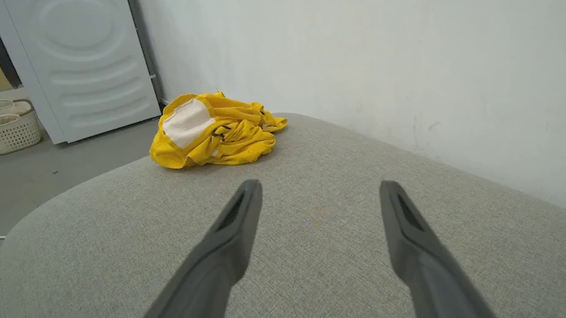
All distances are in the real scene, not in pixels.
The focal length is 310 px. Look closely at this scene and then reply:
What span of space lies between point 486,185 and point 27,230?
0.586 metres

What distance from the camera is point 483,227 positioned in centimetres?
29.2

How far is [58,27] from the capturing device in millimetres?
1353

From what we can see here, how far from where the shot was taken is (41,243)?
1.283 ft

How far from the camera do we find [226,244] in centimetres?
8.4

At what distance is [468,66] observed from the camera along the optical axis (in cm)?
45.4

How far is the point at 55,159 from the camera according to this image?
1464 mm

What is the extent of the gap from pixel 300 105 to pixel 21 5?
1.214m

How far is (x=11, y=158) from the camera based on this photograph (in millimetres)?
1542

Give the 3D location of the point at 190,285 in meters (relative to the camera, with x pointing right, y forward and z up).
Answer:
(-0.021, 0.074, -0.028)

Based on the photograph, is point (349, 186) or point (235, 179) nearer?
point (349, 186)

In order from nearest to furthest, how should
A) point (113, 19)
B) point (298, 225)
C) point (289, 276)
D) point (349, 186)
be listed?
point (289, 276) < point (298, 225) < point (349, 186) < point (113, 19)

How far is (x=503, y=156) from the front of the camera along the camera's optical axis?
1.514 feet

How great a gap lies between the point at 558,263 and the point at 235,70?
38.63 inches

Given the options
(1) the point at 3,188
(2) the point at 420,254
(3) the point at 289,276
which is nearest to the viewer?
(2) the point at 420,254

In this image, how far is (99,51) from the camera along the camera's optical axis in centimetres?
147.5

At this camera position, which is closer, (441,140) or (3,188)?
(441,140)

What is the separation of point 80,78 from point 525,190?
1685 mm

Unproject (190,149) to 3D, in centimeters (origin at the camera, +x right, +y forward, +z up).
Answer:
(-12.2, 43.2, 1.3)

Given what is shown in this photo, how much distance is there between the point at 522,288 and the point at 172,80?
5.301 ft

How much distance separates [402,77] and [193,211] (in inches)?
16.96

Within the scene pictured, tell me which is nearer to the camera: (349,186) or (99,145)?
(349,186)

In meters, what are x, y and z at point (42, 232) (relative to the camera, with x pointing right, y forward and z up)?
(-0.290, 0.408, -0.089)
